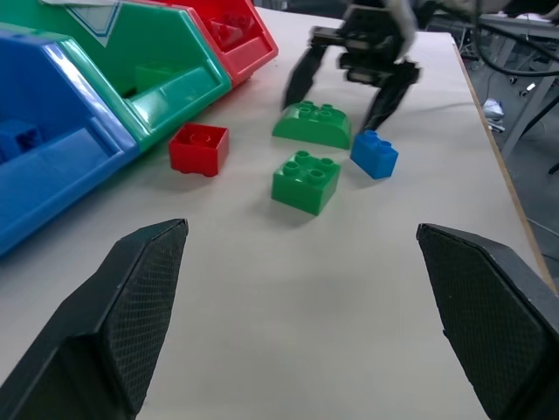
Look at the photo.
check: width of the small blue block seen at (373, 153) < 50 mm?
Answer: yes
From this vantage point, how far off is the red block seen at (198, 149)?
Answer: I'd estimate 217 mm.
How long is the small blue block seen at (373, 153) at its longest point?
Answer: I make the small blue block seen at (373, 153) about 35 mm.
